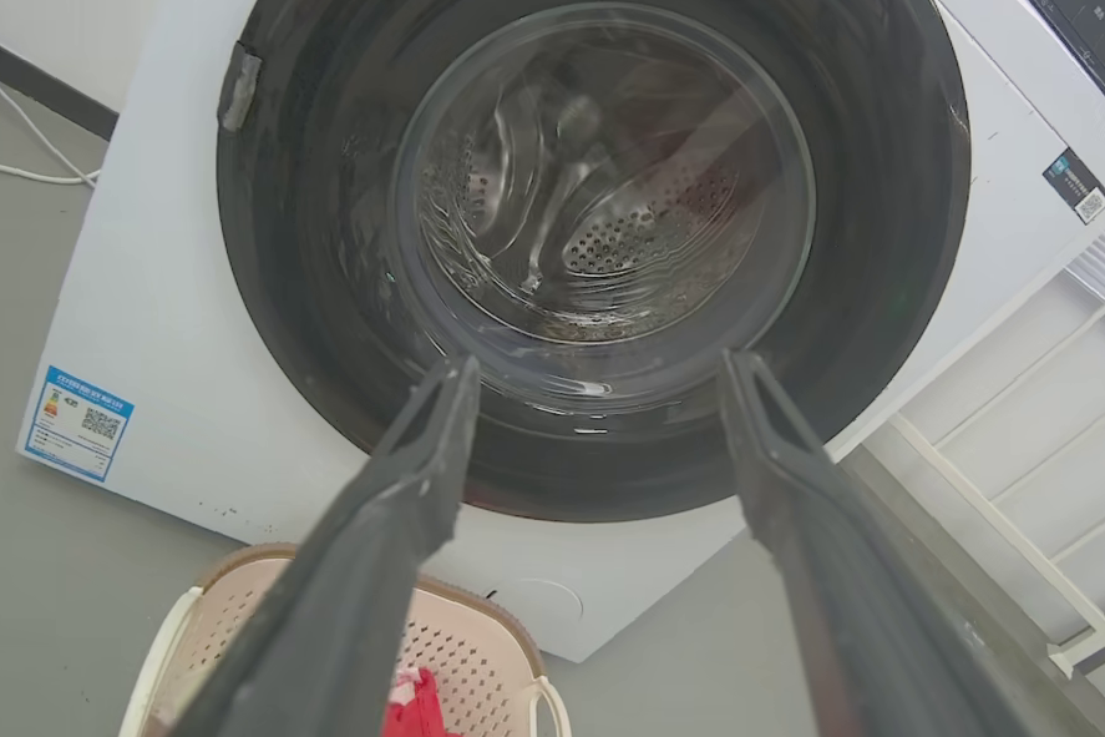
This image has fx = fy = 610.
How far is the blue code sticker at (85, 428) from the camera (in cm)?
47.7
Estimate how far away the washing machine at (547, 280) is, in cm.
46.6
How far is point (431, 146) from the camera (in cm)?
43.4
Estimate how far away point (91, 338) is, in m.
0.464
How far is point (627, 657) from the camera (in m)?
0.816
